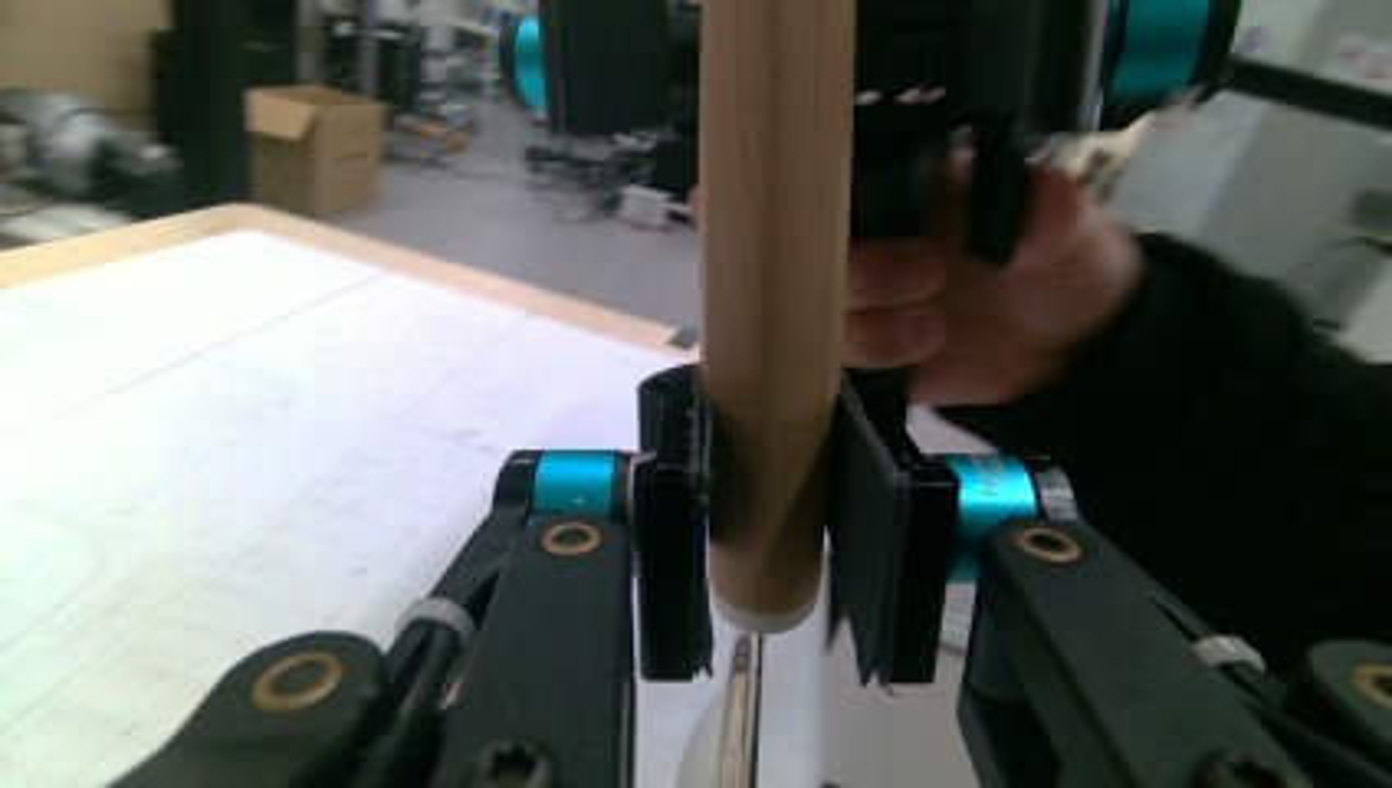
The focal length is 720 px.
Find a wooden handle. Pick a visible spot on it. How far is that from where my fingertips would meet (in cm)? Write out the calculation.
Where the fingertips would meet: pixel (757, 440), depth ≈ 11.4 cm
Wooden handle: pixel (776, 41), depth ≈ 7.7 cm
Forward = object depth - fingertip depth = 7.7 - 11.4 = -3.7 cm
Right of the fingertips ≈ -0.1 cm
Down from the fingertips ≈ -4.6 cm
Straight-line distance = √(forward² + right² + down²) = √((-3.7)² + (-0.1)² + (-4.6)²) = 5.9 cm
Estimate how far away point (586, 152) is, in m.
3.696
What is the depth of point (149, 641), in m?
0.245
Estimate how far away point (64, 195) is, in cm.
198.9
